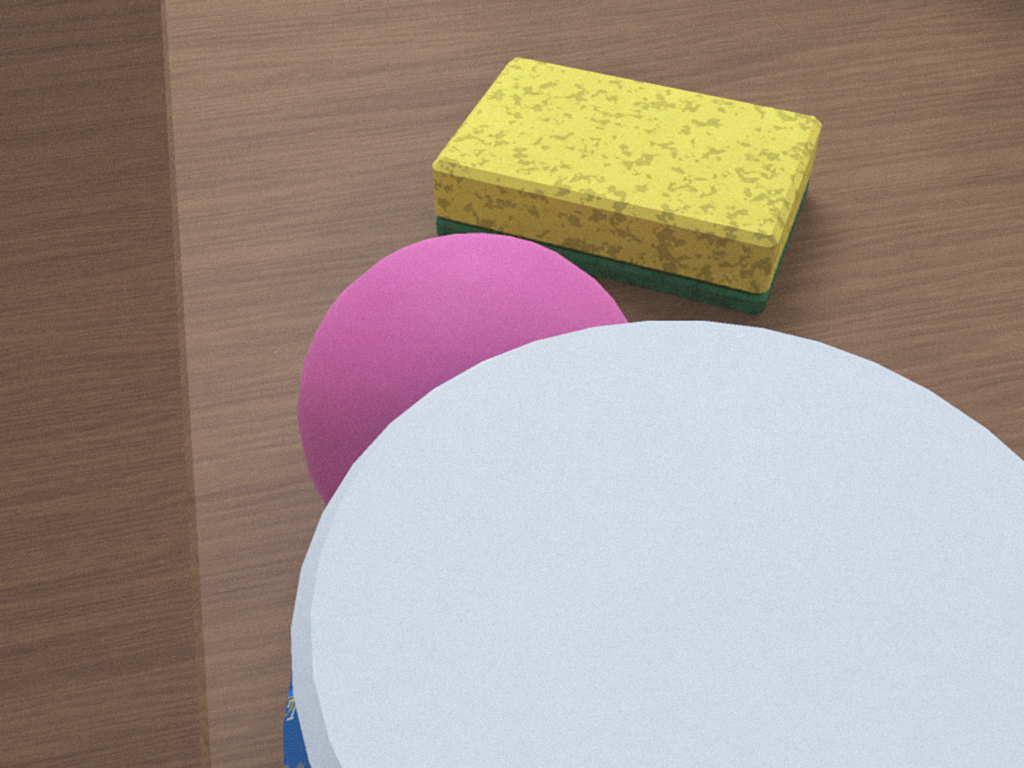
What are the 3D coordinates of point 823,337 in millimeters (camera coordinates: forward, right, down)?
(285, 76, -11)

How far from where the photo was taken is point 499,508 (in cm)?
11.3

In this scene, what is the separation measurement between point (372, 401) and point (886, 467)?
0.322 ft

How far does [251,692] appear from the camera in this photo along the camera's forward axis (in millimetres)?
218

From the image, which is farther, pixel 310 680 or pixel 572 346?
pixel 572 346

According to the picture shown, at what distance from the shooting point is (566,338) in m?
0.13

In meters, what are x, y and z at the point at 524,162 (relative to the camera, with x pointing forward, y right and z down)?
(0.295, 0.003, -0.056)

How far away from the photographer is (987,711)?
0.10m

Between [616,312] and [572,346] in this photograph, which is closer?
[572,346]

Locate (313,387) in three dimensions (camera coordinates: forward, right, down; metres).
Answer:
(0.205, -0.035, 0.001)

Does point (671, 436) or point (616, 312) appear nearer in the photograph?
point (671, 436)

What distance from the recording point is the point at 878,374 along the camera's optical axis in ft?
0.41

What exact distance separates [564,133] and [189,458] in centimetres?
12.6

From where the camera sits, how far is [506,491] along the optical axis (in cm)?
11.4

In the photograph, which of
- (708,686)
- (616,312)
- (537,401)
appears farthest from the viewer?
(616,312)

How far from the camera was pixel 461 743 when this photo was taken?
96 mm

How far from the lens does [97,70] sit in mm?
1685

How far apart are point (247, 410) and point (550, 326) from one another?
0.330 feet

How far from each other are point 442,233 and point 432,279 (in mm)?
113

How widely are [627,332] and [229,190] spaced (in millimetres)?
223

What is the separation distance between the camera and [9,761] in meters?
0.94

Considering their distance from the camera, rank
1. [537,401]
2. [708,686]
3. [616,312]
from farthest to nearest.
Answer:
[616,312]
[537,401]
[708,686]

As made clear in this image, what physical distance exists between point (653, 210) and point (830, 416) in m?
0.17
